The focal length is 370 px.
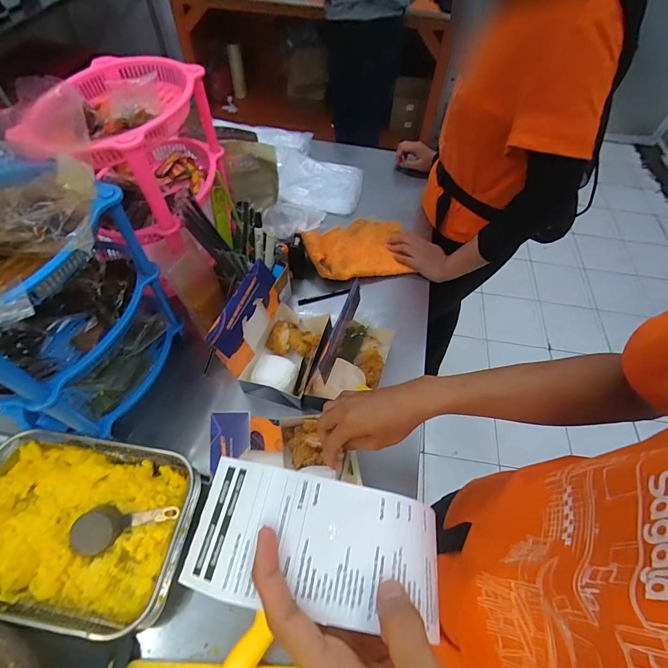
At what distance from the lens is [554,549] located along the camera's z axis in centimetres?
28.0

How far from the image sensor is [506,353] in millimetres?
1781

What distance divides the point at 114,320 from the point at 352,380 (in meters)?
0.368

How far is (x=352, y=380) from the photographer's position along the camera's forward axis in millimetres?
608

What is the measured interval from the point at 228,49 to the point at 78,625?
7.941ft

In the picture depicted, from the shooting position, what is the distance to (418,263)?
79.5 cm

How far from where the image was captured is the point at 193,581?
0.739ft

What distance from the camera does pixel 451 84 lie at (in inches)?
88.70

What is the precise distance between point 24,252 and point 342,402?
1.312 ft

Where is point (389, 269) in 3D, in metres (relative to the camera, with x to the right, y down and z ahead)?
(0.124, -0.144, 0.809)

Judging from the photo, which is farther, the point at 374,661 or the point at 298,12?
the point at 298,12

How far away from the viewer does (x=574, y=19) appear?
1.564 ft

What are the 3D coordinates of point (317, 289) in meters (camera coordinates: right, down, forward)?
(-0.036, -0.097, 0.796)

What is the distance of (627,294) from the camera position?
187.0 centimetres

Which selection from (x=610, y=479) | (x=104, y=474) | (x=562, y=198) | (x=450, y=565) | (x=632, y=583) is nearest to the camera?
(x=632, y=583)

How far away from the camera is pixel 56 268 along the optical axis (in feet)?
1.263

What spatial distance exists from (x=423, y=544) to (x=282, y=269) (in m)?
0.551

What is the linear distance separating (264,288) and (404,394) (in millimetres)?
317

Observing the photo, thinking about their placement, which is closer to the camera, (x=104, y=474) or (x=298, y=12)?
(x=104, y=474)

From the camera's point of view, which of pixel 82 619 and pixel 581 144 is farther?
pixel 581 144

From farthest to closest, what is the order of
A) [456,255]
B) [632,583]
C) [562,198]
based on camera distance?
1. [456,255]
2. [562,198]
3. [632,583]

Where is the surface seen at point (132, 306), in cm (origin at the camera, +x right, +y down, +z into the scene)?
(-29.8, -4.0, 54.2)

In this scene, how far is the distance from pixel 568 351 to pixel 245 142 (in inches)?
70.28
